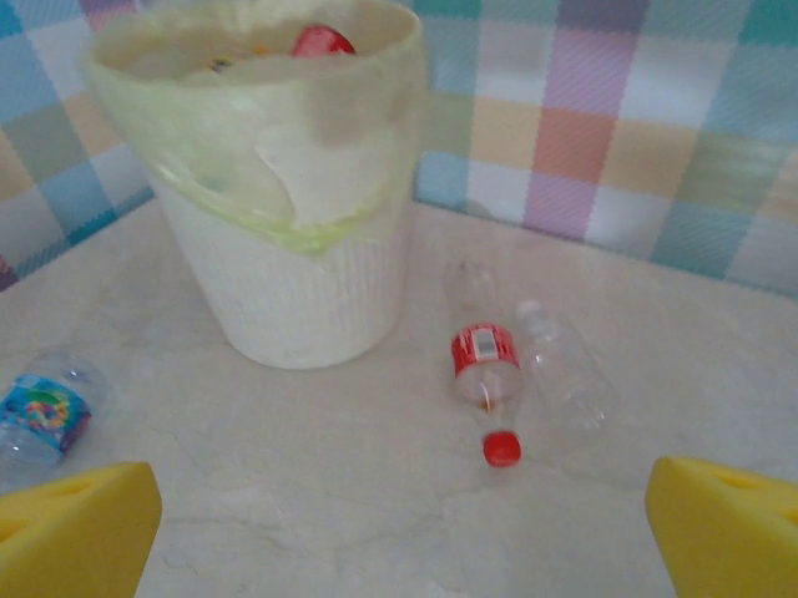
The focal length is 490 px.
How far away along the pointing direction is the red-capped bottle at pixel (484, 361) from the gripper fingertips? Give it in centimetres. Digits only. 30.2
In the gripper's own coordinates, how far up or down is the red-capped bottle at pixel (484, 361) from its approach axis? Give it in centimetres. 17.0 down
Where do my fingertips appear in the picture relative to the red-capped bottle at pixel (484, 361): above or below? below
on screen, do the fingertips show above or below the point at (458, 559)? above
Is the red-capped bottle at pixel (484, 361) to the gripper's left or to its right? right
